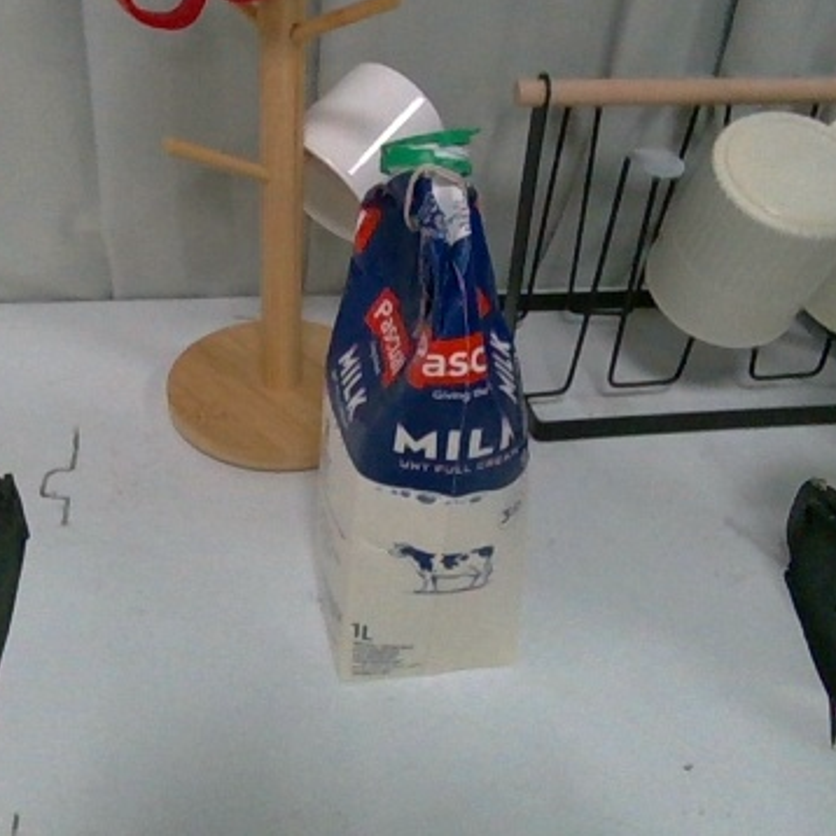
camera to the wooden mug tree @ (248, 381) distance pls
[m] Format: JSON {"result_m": 0.520}
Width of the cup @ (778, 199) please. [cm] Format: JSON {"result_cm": 7.4}
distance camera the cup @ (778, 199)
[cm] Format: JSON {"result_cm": 41.4}
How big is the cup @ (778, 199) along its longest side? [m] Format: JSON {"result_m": 0.119}
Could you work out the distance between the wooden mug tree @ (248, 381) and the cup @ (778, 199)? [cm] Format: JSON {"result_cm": 28.0}
